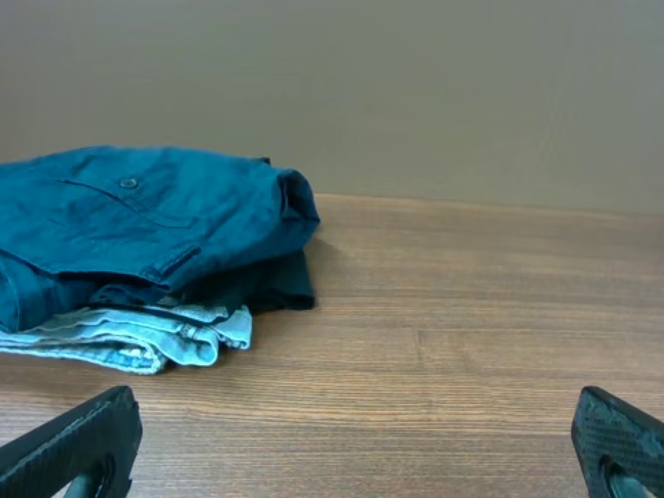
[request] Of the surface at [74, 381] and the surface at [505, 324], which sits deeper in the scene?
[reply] The surface at [505, 324] is deeper.
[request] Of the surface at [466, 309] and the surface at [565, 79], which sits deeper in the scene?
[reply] The surface at [565, 79] is deeper.
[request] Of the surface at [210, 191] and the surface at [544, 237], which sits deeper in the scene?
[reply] The surface at [544, 237] is deeper.
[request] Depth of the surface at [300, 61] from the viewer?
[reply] It's roughly 52.1 cm from the lens.
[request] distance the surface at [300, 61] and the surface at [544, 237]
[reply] Looks like 36.1 cm.
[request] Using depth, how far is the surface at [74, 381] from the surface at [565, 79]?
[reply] Just about 58.2 cm.
